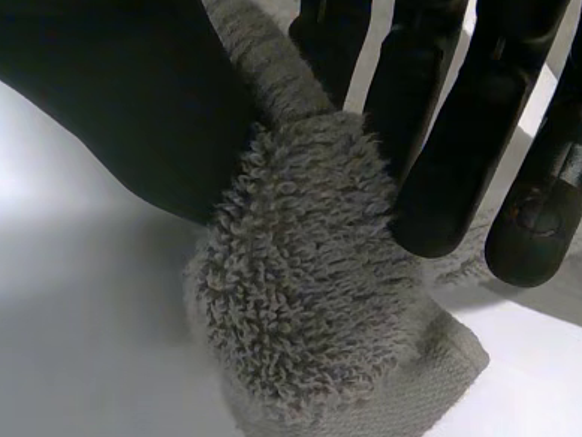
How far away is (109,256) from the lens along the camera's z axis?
172 millimetres

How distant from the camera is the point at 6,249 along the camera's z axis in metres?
0.156

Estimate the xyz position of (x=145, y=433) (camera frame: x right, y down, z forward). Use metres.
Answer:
(-0.036, 0.054, 0.148)

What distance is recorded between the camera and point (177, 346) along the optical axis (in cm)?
16.7

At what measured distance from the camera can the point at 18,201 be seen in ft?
0.544

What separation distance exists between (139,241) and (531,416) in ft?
0.621

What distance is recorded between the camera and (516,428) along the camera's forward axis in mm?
241

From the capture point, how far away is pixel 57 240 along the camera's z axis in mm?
166

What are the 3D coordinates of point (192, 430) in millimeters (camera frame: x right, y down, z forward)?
(-26, 56, 155)

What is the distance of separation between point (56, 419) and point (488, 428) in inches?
6.65

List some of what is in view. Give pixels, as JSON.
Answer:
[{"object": "towel", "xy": [322, 337]}]

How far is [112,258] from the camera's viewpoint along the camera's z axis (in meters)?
0.172

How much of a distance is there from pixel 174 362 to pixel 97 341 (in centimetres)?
2.1

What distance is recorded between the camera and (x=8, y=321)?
14.5 cm
